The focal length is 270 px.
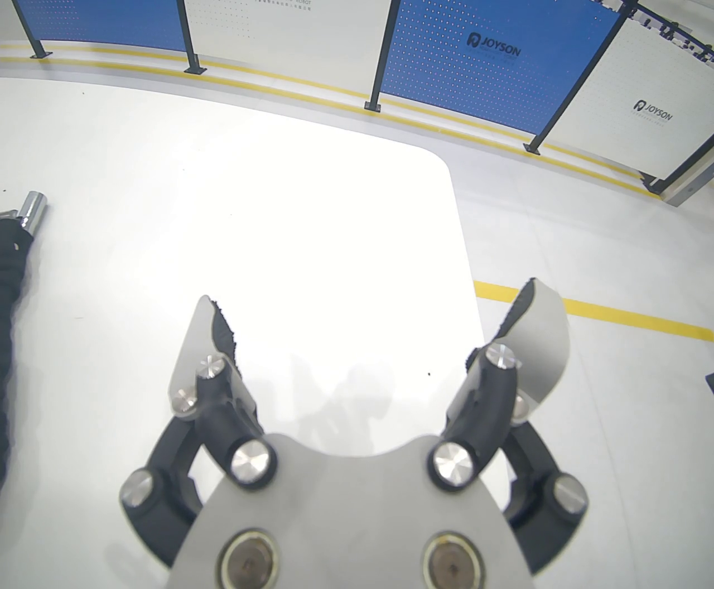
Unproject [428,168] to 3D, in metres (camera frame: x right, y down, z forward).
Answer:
(0.106, -0.166, 0.386)

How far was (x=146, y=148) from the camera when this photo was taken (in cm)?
31.7

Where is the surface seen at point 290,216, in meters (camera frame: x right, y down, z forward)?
(-0.069, -0.071, 0.286)

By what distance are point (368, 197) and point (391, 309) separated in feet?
0.50

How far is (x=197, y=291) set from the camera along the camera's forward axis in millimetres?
221

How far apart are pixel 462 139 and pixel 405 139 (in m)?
0.52

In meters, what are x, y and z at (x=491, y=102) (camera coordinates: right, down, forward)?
(1.085, -1.430, 2.059)

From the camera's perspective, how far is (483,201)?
67.71 inches

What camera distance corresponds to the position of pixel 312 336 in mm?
215

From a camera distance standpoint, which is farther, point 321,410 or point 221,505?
point 321,410

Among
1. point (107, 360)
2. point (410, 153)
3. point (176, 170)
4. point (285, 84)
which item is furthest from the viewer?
point (285, 84)

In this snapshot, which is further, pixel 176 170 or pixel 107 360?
pixel 176 170

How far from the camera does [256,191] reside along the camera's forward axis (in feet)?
0.99

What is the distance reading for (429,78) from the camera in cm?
202.1

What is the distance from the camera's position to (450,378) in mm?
215

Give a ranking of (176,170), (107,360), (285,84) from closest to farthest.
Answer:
(107,360) < (176,170) < (285,84)

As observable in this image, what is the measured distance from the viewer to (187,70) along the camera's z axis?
2.05 meters

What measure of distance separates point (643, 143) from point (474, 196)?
1662mm

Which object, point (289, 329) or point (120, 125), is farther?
point (120, 125)

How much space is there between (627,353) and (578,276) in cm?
45.7

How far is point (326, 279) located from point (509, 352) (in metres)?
0.18

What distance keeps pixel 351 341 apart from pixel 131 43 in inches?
130.40

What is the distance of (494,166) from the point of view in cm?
198.5
